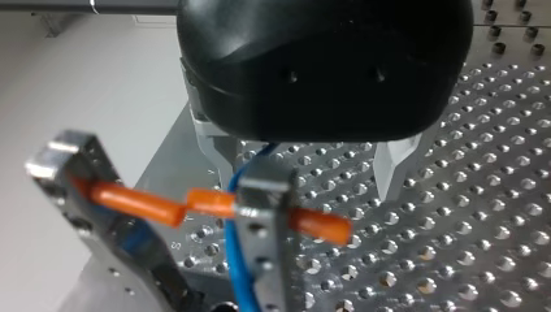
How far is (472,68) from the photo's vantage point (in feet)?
1.087

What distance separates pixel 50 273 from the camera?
104.0cm

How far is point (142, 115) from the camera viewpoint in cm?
148.2

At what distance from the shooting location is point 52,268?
105.0 centimetres

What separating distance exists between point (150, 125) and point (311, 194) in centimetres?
128.7

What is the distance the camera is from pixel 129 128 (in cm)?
143.7

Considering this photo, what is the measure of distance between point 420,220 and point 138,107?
1.442 metres

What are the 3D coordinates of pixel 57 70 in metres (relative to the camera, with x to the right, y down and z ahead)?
(-0.971, -0.413, 1.743)

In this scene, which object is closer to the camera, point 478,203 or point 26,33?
point 478,203

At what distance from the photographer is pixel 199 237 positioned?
9.51 inches

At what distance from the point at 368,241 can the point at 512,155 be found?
119mm

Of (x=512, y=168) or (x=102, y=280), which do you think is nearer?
(x=102, y=280)

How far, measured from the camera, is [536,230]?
0.223m

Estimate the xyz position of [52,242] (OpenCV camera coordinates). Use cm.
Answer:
(-63.4, 21.7, 111.2)

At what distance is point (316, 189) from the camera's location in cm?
25.7

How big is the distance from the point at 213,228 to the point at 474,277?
0.149m

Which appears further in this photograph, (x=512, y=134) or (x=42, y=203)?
(x=42, y=203)
